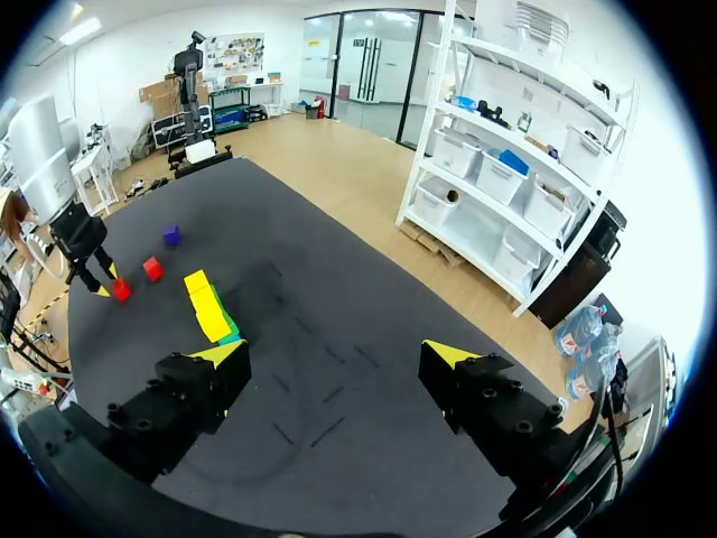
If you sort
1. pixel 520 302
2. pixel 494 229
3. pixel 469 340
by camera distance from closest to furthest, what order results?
pixel 469 340
pixel 520 302
pixel 494 229

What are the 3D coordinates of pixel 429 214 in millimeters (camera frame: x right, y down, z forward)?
(588, -315, 1517)

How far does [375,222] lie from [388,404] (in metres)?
1.57

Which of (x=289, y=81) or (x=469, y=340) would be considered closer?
(x=469, y=340)

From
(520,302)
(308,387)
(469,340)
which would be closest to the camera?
(308,387)

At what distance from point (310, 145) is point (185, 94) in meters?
1.68

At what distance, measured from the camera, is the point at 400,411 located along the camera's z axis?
0.27 metres

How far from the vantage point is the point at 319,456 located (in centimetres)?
21.8

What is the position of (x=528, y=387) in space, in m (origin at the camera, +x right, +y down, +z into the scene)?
(0.341, 0.233, 0.288)

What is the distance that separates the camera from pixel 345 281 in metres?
0.41

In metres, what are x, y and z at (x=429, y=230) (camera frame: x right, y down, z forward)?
(0.593, -0.210, 1.542)

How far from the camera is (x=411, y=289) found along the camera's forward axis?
419mm

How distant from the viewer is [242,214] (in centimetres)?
51.0

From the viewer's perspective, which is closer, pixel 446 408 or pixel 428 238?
pixel 446 408

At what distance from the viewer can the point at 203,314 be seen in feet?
0.79

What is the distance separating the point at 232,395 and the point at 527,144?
139.7 cm

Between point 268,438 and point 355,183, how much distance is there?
7.033ft

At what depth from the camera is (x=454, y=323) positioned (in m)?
0.38

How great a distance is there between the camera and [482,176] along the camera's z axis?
110.8 centimetres

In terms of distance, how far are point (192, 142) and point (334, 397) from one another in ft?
8.17

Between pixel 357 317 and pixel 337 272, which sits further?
pixel 337 272

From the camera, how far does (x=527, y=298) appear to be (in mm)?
1162

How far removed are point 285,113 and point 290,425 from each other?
471.6 cm
